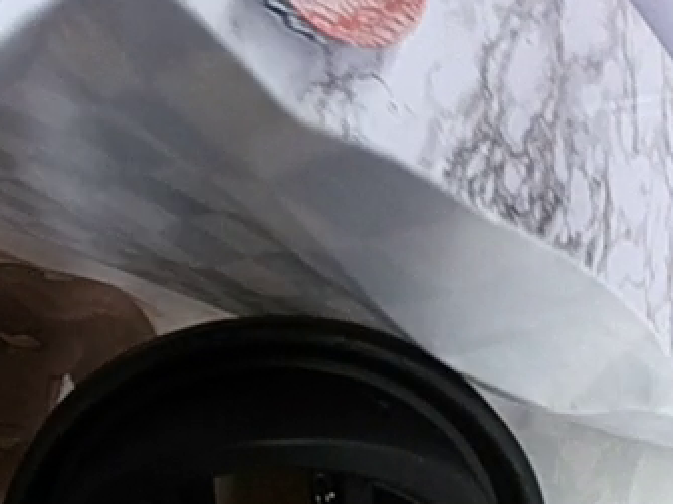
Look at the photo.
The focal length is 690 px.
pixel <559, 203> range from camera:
21.9in.
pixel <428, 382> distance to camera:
3.7in.
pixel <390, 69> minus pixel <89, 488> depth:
14.1in.
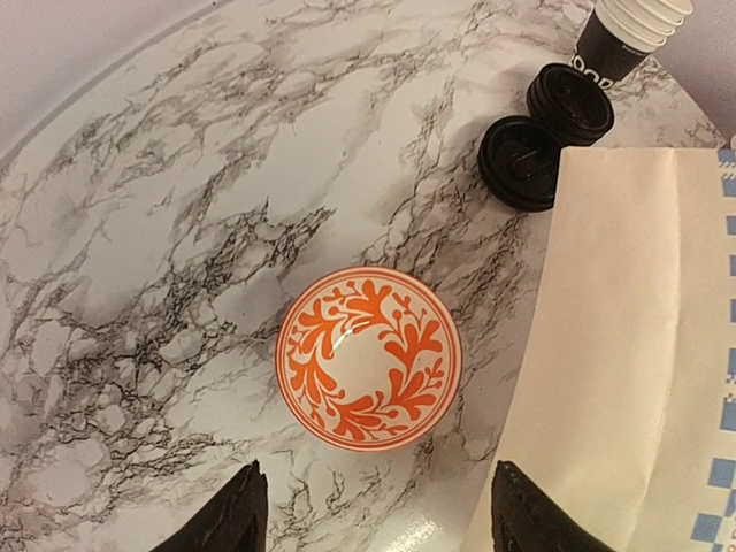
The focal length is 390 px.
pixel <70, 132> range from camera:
12.4in.
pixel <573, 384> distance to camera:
6.2in.
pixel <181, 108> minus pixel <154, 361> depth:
2.2in.
